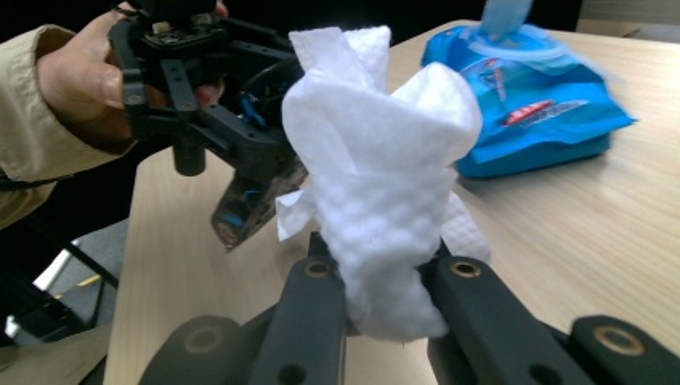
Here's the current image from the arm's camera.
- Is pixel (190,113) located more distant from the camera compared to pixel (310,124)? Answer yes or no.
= yes
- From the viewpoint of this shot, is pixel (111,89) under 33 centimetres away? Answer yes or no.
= yes
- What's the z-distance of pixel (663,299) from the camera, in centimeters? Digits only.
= 17.8
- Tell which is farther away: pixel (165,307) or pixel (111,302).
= pixel (111,302)
